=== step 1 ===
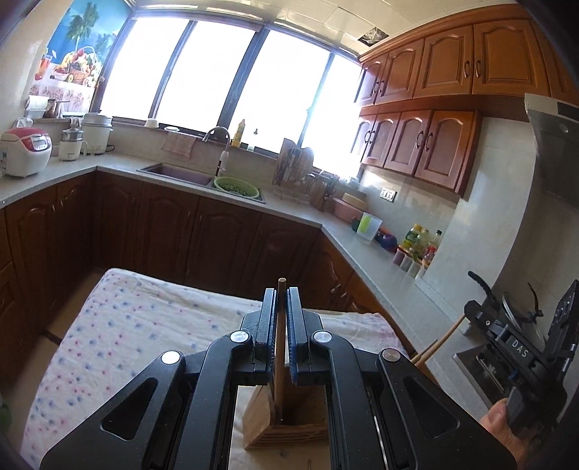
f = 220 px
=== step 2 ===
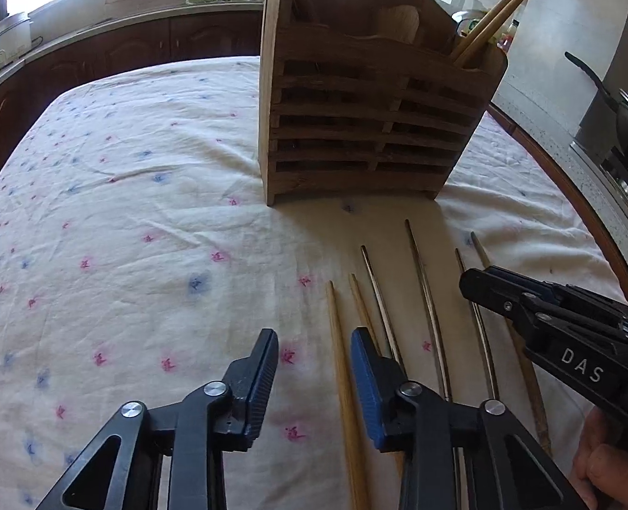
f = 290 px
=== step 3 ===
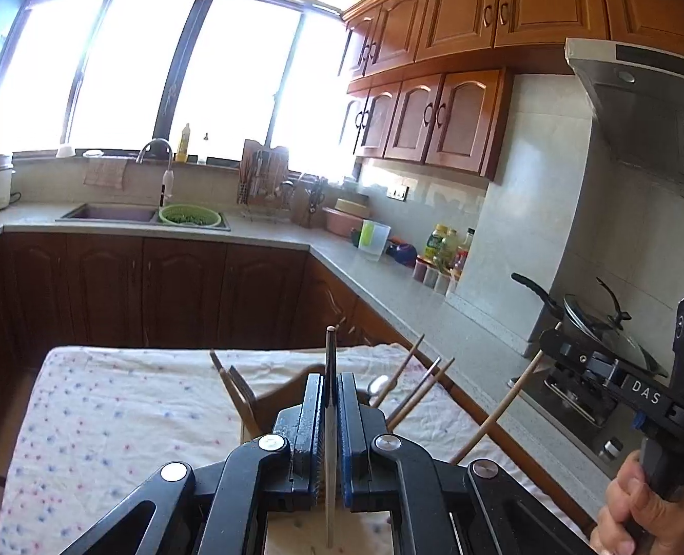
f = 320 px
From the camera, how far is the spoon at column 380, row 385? The scene depth at the spoon at column 380, row 385 is 0.35m.
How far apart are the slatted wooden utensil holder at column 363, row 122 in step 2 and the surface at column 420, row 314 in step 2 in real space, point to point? The slatted wooden utensil holder at column 363, row 122 in step 2 and the surface at column 420, row 314 in step 2 sit about 0.11m from each other.
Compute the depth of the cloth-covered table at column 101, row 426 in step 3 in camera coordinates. In camera coordinates, the cloth-covered table at column 101, row 426 in step 3 has a depth of 0.30m.
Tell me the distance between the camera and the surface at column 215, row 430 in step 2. The surface at column 215, row 430 in step 2 sits 0.06m from the camera.
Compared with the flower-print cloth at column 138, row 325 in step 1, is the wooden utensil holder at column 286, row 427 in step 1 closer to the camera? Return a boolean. True
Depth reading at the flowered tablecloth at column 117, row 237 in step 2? By my estimate, the flowered tablecloth at column 117, row 237 in step 2 is 0.15m from the camera.
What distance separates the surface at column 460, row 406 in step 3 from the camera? The surface at column 460, row 406 in step 3 appears at a camera distance of 0.59m.
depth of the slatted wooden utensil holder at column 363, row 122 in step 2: In camera coordinates, the slatted wooden utensil holder at column 363, row 122 in step 2 has a depth of 0.15m.
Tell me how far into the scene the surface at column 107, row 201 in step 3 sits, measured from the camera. Seen from the camera, the surface at column 107, row 201 in step 3 lies at a depth of 1.32m.
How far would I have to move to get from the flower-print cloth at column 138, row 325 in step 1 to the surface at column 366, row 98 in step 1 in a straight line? Measured in 3D, the distance from the flower-print cloth at column 138, row 325 in step 1 to the surface at column 366, row 98 in step 1 is 1.83m.
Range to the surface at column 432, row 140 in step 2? Measured from the camera, the surface at column 432, row 140 in step 2 is 0.17m away.
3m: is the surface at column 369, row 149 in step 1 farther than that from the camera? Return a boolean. False
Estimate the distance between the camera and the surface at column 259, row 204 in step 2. The surface at column 259, row 204 in step 2 is at a depth of 0.18m.
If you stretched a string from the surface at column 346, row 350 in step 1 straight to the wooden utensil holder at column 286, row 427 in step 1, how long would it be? The distance from the surface at column 346, row 350 in step 1 to the wooden utensil holder at column 286, row 427 in step 1 is 0.19m.
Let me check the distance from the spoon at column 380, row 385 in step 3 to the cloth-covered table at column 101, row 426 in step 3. The direct distance between the spoon at column 380, row 385 in step 3 and the cloth-covered table at column 101, row 426 in step 3 works out to 0.38m.
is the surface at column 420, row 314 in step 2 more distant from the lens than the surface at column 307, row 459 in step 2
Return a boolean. True
